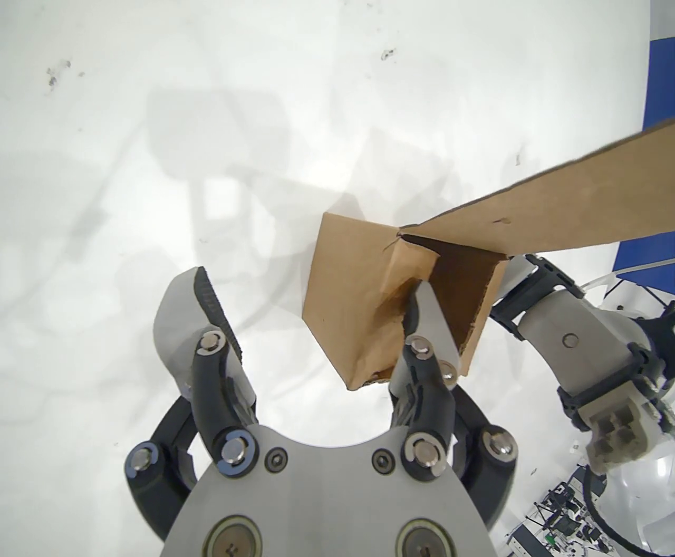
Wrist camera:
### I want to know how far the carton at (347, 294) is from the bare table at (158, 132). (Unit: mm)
~127 millimeters

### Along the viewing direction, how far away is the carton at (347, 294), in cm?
~14.0 centimeters

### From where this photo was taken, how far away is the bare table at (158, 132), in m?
~0.121 meters

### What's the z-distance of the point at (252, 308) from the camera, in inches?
~6.8 inches

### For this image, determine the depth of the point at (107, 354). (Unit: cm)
~14.6 centimeters

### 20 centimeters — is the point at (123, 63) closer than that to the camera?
Yes

